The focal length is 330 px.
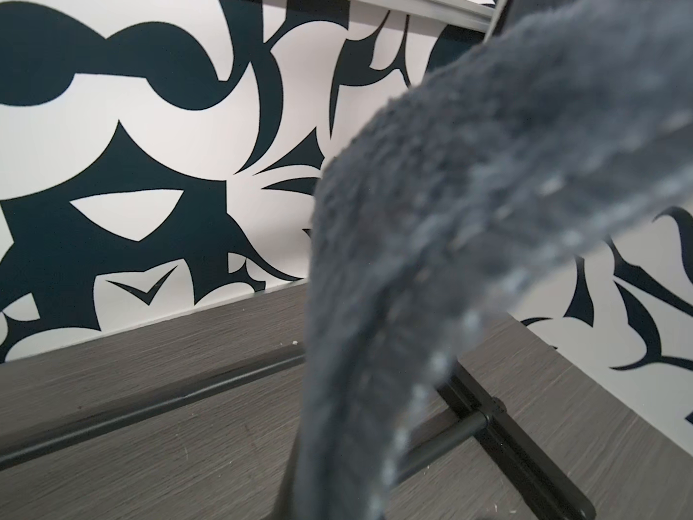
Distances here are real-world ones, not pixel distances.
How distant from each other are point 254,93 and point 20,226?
0.292 m

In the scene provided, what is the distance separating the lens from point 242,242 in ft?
1.620

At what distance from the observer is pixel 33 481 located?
0.274 m

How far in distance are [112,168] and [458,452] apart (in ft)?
1.624

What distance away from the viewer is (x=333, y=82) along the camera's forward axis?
456 mm

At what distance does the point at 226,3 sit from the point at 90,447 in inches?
17.50

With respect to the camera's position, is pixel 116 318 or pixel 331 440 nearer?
pixel 331 440

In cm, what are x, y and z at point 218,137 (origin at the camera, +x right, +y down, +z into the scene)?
(-16.2, -14.5, 39.8)

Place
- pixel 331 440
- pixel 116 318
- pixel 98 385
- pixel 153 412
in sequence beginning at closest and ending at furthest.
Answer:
pixel 331 440, pixel 153 412, pixel 98 385, pixel 116 318

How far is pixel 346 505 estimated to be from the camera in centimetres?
6.4

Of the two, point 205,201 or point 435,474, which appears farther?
point 205,201

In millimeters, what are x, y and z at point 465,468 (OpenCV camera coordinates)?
(128, 215, 382)

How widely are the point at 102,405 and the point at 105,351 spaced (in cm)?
7.2

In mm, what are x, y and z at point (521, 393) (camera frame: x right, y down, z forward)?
(242, 174, 489)

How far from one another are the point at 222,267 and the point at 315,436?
0.463 metres

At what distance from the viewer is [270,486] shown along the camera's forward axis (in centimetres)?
31.9

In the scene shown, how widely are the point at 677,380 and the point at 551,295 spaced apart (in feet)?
0.608

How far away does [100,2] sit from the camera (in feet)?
0.896

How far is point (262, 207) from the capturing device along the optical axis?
489 millimetres

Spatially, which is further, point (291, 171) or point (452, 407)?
point (291, 171)

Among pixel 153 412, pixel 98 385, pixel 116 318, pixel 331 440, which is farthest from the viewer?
pixel 116 318

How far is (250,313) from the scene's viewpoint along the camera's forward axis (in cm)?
48.9

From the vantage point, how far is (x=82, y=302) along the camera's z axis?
0.389 meters
